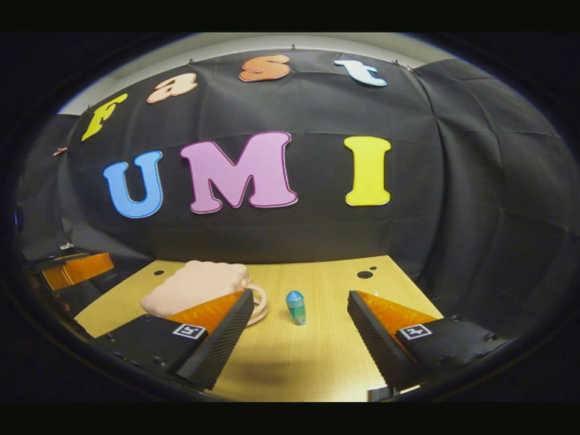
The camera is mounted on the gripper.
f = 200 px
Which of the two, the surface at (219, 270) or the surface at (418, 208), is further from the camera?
The surface at (418, 208), it's more distant.
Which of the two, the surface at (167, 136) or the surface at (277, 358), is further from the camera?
The surface at (167, 136), it's more distant.
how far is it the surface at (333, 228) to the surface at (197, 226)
They're about 50.3 centimeters apart.
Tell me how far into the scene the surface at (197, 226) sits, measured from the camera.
It's roughly 66.0 centimeters from the lens.
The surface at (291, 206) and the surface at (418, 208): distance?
52.0 centimeters or so.
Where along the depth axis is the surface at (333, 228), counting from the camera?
That's 68.3 centimeters.
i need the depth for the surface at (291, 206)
I'd say 64.7 centimeters.
